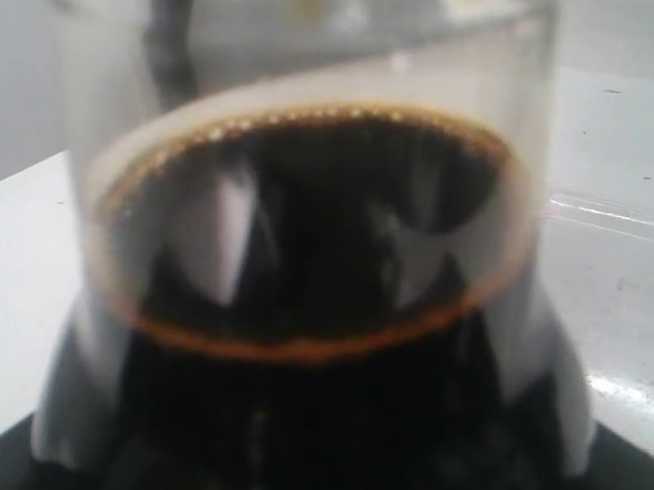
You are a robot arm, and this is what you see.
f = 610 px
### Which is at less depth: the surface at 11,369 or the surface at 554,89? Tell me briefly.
Should be the surface at 11,369.

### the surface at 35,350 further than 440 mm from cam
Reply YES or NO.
NO

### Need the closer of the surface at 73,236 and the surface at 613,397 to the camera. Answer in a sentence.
The surface at 613,397 is nearer the lens.

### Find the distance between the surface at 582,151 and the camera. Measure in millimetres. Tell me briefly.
476 mm or so.

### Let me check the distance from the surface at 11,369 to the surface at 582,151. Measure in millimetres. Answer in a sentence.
That's roughly 414 mm.

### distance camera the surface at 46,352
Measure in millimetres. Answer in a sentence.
It's 308 mm away.

